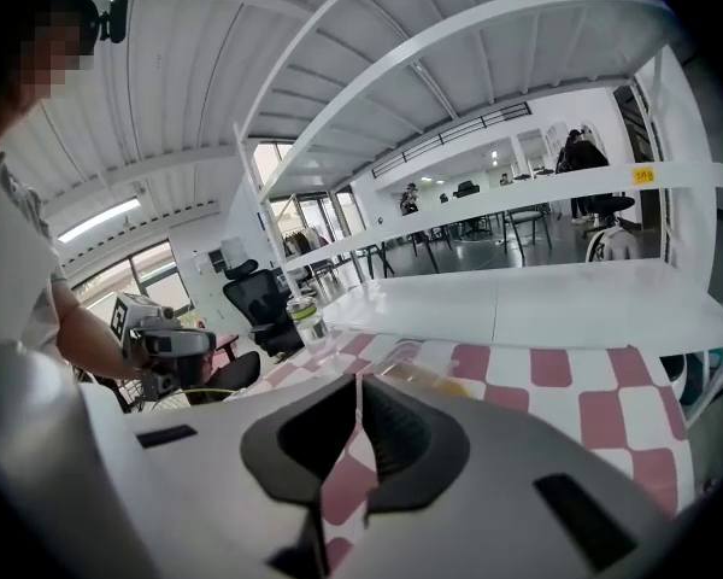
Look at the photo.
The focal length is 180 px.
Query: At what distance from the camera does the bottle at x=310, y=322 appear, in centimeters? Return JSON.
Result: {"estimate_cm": 39.0}
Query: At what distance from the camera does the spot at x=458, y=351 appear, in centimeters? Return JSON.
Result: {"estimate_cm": 31.5}
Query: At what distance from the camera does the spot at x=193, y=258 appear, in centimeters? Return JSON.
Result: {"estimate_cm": 256.3}
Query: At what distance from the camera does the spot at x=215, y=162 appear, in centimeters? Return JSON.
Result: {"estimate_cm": 172.1}
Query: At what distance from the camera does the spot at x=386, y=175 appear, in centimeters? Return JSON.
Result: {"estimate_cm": 592.8}
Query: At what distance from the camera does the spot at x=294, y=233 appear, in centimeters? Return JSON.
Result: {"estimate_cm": 437.8}
